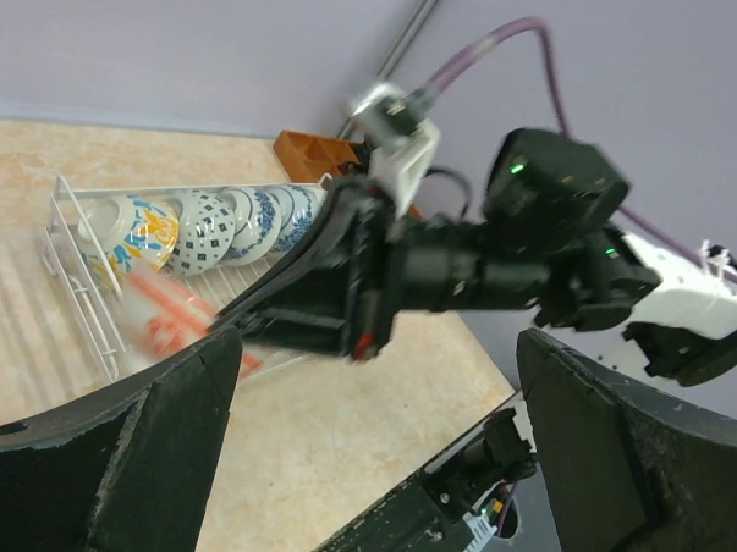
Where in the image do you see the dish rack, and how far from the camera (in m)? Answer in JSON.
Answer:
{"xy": [80, 297], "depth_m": 0.573}

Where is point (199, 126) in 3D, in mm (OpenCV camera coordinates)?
(-320, -284, 910)

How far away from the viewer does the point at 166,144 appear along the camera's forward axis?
2.726 feet

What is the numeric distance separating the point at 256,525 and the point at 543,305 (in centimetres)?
40.0

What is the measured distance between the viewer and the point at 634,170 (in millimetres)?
787

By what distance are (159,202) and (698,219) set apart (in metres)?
0.790

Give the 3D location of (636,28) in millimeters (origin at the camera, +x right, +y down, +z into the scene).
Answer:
(432, -399, 757)

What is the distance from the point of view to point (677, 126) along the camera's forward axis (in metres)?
0.741

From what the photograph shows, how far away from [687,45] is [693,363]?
53.5 cm

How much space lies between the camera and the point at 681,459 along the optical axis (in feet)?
0.222

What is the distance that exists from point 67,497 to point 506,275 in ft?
0.851

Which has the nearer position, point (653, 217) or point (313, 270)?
point (313, 270)

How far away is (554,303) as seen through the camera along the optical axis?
318 millimetres

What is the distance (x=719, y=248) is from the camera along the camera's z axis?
462 millimetres

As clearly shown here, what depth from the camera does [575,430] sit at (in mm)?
105

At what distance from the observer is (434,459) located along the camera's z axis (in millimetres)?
718

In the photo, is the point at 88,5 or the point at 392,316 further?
the point at 88,5

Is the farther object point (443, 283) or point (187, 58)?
point (187, 58)
